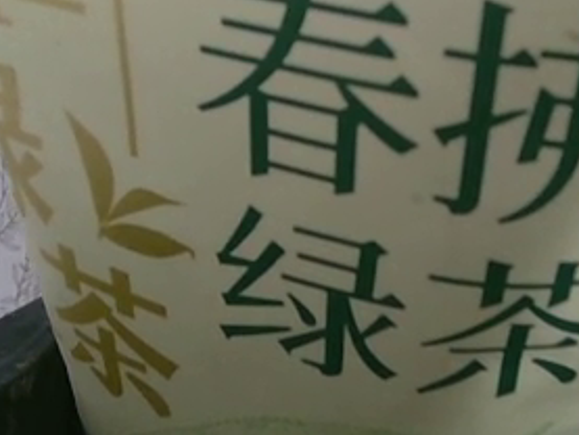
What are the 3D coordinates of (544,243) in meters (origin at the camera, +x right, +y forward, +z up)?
(0.017, 0.053, -0.002)

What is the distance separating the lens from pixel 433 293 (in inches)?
2.19

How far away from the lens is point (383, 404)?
6.2cm

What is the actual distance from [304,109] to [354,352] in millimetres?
19

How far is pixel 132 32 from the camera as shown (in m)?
0.05

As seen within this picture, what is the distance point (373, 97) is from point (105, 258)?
0.086 ft

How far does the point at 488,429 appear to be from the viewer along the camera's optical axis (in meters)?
0.06

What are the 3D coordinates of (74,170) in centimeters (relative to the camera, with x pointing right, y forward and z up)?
(-1.5, 5.9, 0.3)

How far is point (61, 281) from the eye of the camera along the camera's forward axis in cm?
6.9

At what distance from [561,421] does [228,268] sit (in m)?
0.03

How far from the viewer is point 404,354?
0.06 metres

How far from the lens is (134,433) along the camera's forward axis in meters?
0.07

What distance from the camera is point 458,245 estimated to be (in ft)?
0.17

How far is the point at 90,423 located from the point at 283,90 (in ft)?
0.16

